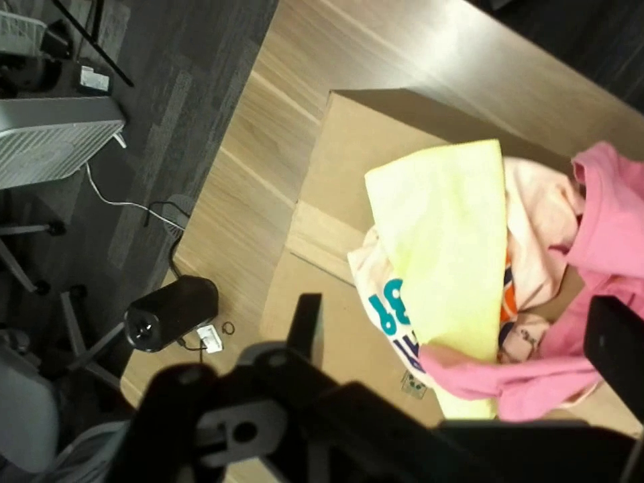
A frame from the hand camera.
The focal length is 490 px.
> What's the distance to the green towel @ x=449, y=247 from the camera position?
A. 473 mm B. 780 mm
A.
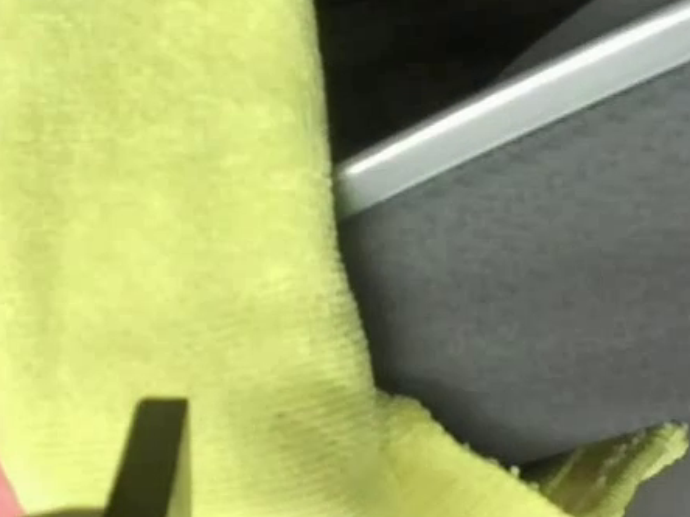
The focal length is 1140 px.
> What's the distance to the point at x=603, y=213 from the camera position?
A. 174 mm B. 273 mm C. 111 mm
A.
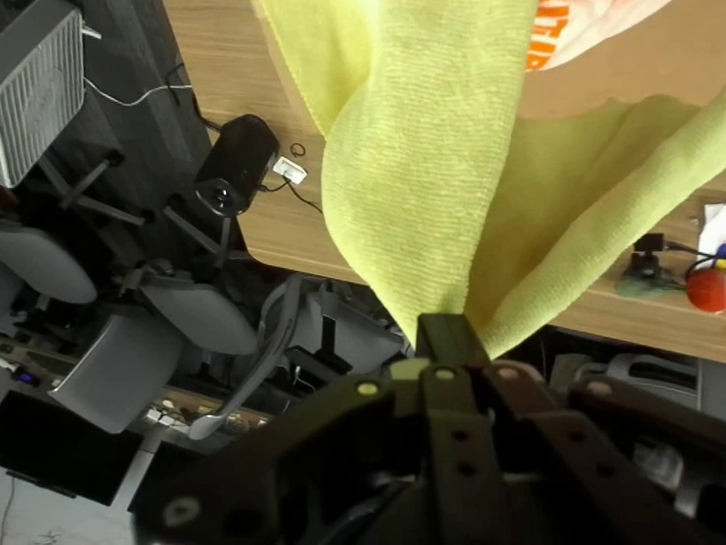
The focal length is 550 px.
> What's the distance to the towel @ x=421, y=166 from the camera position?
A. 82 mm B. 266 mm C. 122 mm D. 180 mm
D.
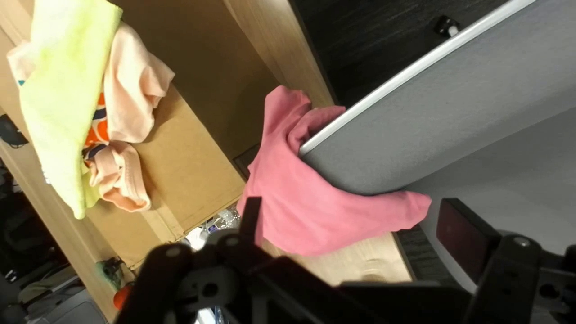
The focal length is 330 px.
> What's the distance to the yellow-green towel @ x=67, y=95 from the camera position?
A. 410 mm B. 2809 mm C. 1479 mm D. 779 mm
A.
